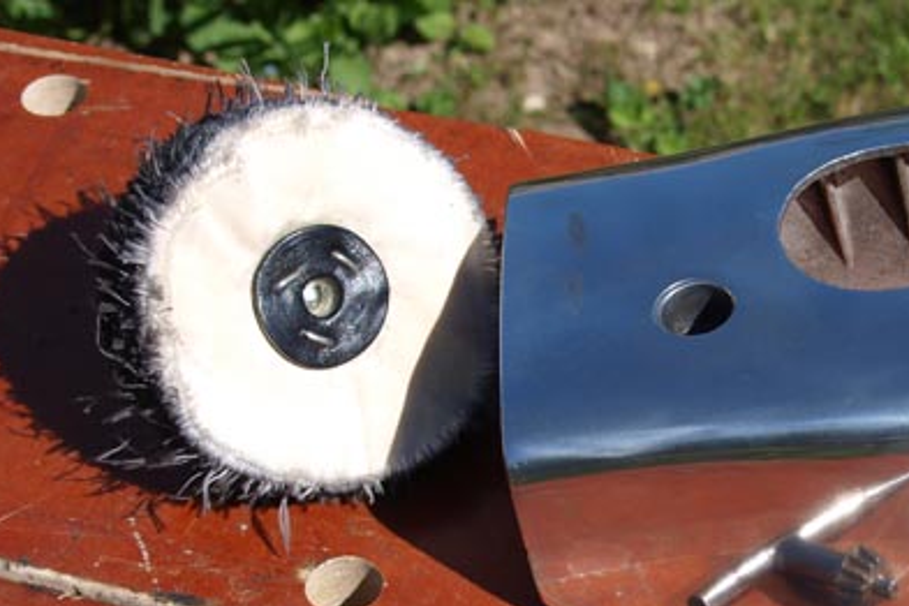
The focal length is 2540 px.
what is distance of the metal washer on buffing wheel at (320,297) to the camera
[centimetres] 61.3
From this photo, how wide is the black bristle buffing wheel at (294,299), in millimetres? 101
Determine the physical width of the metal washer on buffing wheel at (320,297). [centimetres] 3.4
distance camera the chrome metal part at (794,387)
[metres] 0.573
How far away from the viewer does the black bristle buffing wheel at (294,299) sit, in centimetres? 61.0
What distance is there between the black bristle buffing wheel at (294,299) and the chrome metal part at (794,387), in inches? 5.0
